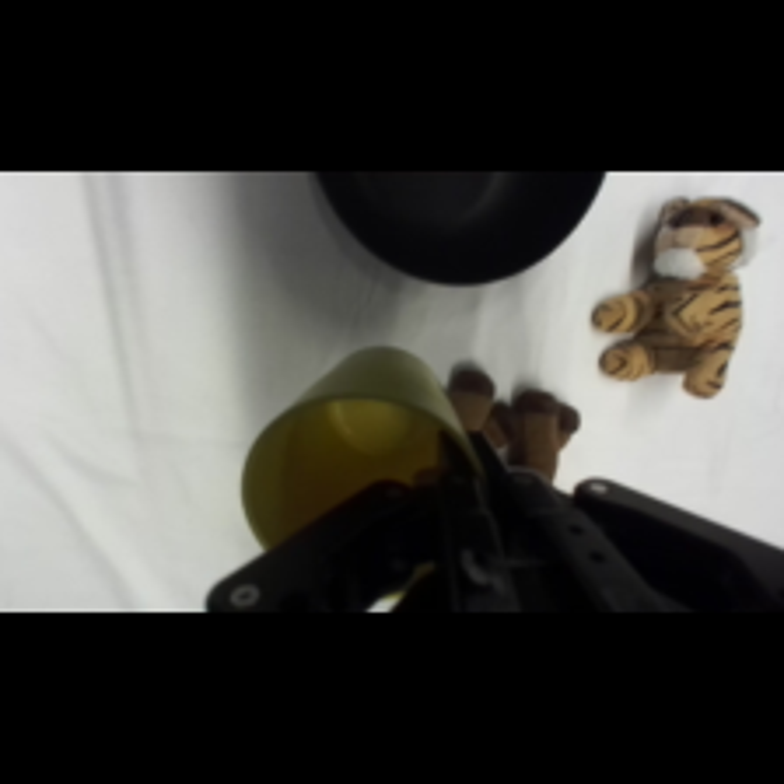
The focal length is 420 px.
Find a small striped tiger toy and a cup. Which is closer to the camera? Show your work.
Small striped tiger toy: at (680, 299), depth ≈ 28.2 cm
Cup: at (341, 460), depth ≈ 19.5 cm
Comparison: 19.5 < 28.2
Closer to the camera: cup
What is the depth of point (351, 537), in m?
0.097
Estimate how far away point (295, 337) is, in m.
0.299
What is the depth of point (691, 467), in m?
0.399
